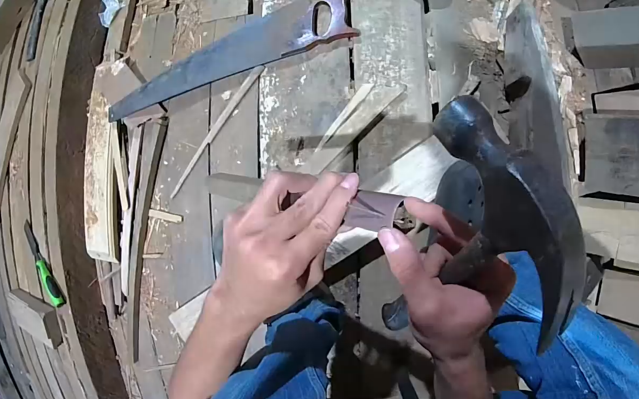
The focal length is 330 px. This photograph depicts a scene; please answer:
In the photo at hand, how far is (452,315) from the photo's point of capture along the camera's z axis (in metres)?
0.189

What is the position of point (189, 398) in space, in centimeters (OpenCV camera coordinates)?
(-14.6, 21.9, 29.1)

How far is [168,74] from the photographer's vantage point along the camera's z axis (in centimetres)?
60.4

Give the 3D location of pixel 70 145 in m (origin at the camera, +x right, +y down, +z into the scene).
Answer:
(-0.595, -0.120, 0.608)

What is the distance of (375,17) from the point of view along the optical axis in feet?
1.817

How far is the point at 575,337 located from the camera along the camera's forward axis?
0.260 m

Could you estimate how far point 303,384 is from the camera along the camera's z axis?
303 mm

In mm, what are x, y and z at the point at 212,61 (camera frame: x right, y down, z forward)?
(-219, -275, 597)

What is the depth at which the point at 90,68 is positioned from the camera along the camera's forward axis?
24.72 inches

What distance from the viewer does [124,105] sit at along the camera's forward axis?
0.615 m

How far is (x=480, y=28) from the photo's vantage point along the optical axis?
0.505 m

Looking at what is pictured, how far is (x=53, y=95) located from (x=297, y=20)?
0.607 meters

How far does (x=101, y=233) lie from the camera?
639 millimetres
